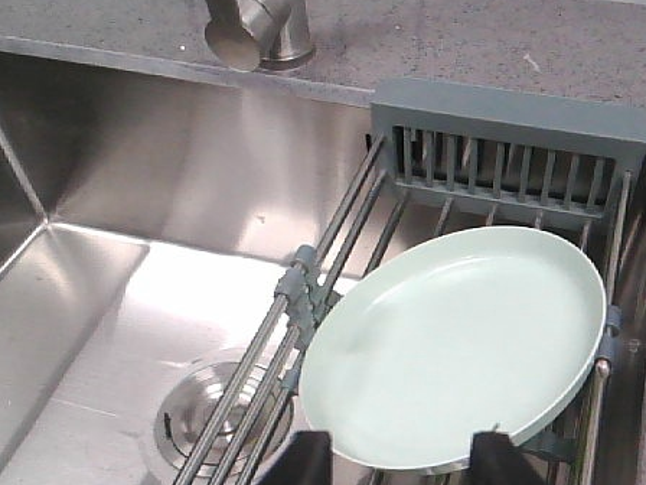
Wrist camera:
The side of the gripper that the plate at (452, 345) is on is the right.
The rack at (503, 143) lies ahead of the gripper tips, along the gripper axis, by 0.387 m.
The forward offset of the plate at (452, 345) from the gripper's fingertips along the tool axis is 0.270 m.
Relative to the gripper, the rack at (503, 143) is on the right.
